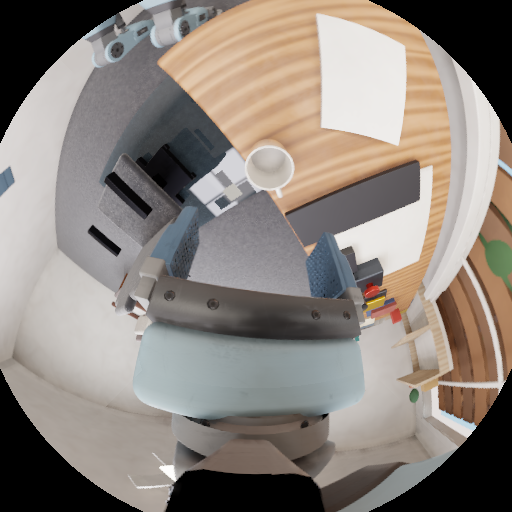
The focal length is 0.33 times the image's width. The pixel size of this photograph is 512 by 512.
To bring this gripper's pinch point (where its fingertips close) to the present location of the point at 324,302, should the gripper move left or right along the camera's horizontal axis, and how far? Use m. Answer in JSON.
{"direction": "right", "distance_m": 0.030}

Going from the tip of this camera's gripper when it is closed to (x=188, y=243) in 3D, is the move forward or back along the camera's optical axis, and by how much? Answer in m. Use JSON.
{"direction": "back", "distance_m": 0.026}

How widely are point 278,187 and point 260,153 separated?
0.11 m

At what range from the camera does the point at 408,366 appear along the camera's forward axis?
1410 mm

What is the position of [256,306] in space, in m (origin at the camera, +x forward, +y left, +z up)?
(0.064, 0.000, -0.020)

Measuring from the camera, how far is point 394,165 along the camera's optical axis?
300 millimetres

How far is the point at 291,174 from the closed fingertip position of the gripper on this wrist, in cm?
21.2

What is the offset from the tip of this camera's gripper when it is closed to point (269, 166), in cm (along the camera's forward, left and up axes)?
(22.2, -2.9, 19.3)

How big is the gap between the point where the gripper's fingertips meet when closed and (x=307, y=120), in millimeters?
324

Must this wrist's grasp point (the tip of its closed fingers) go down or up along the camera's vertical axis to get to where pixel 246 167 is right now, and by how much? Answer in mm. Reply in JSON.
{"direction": "up", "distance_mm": 145}

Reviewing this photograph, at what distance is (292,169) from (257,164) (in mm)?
113

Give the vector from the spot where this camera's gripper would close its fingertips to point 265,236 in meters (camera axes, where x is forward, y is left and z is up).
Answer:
(1.410, -0.085, 0.165)

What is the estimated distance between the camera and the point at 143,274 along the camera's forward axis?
0.222ft

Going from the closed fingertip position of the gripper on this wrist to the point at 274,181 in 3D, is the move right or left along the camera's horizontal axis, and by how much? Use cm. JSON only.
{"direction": "right", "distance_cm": 3.6}

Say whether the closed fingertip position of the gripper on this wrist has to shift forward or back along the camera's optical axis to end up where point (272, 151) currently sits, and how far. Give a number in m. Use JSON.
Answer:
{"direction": "forward", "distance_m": 0.194}

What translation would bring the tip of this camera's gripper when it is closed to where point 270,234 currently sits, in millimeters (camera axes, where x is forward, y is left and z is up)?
(1389, -130, 181)

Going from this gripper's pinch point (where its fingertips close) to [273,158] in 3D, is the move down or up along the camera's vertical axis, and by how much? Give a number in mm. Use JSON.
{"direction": "up", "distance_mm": 207}

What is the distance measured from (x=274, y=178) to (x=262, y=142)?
84mm

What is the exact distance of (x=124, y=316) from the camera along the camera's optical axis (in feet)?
9.59

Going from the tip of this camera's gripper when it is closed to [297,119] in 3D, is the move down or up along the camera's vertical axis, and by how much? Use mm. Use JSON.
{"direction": "up", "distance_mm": 274}
